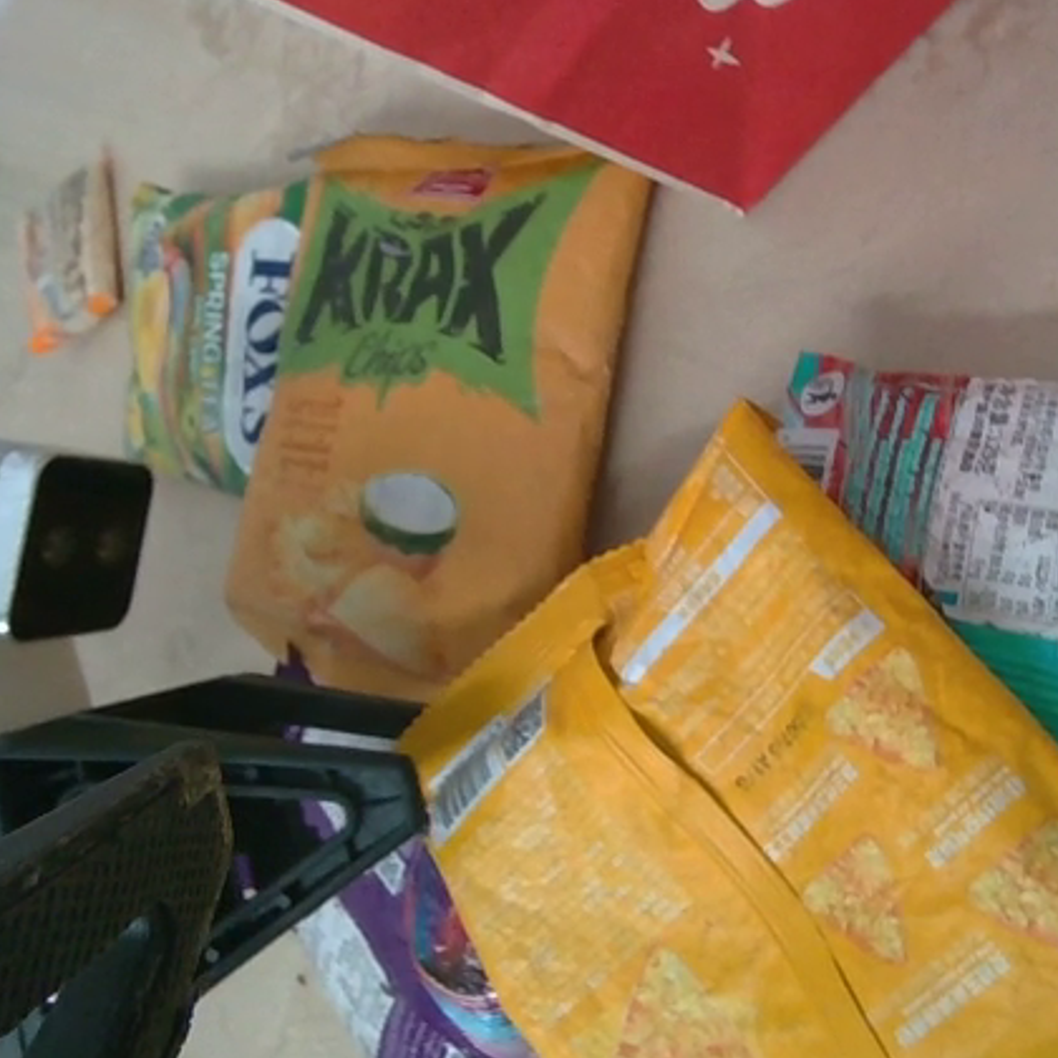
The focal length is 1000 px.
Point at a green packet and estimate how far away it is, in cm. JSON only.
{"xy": [210, 260], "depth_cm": 39.7}
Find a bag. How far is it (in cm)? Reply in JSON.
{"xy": [426, 459], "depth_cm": 28.8}
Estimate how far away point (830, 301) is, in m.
0.247
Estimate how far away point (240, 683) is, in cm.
26.0
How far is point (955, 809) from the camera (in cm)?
16.0
